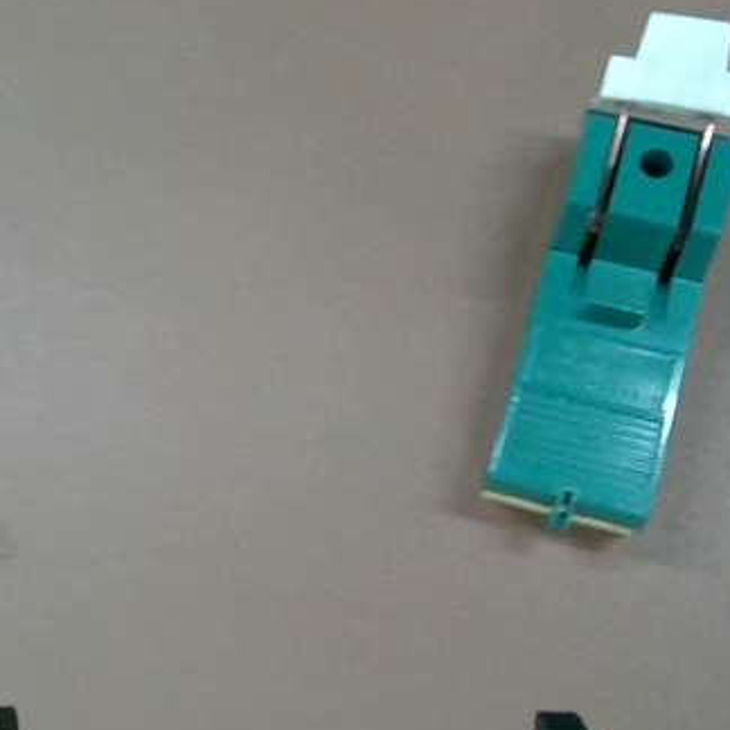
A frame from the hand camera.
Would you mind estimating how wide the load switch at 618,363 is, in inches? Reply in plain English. From the image, the width of the load switch at 618,363 is estimated at 1.7 inches.
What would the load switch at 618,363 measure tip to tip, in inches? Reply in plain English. At full length, the load switch at 618,363 measures close to 5.6 inches.
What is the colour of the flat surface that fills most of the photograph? The flat surface is a brownish grey.
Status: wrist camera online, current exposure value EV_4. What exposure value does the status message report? EV_4
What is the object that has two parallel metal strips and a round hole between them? It appears to be an electrical knife switch.
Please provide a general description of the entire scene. A green electrical knife switch with a pale end piece lies on a plain, brownish-grey surface towards the right side of the view. The rest of the surface is largely empty. Two dark tips, probably belonging to the gripper, are visible along the bottom edge.
